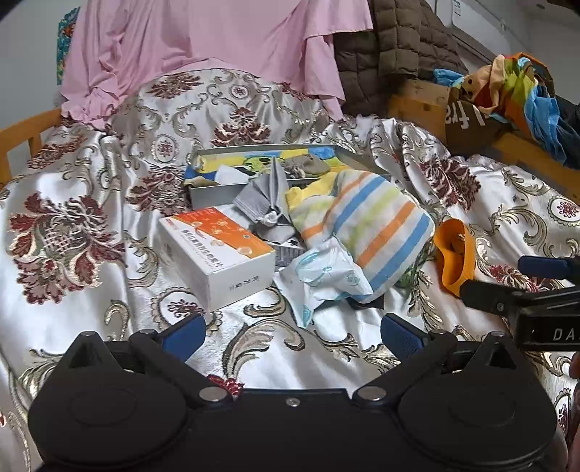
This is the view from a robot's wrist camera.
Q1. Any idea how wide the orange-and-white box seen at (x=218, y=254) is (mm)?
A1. Around 83 mm

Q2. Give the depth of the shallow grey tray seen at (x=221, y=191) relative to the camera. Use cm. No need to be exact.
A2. Around 38 cm

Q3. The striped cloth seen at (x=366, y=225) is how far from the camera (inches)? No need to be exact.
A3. Around 10 in

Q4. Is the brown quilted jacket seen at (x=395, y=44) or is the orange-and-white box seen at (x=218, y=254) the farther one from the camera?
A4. The brown quilted jacket

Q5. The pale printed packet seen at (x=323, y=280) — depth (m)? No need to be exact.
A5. Around 0.24 m

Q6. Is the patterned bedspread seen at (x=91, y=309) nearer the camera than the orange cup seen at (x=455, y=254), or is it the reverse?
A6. The patterned bedspread

